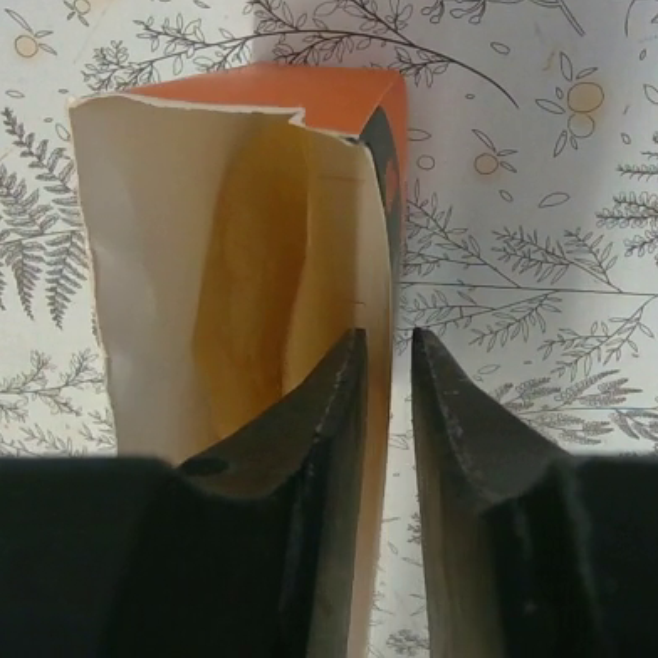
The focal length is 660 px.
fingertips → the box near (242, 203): 7.1 centimeters
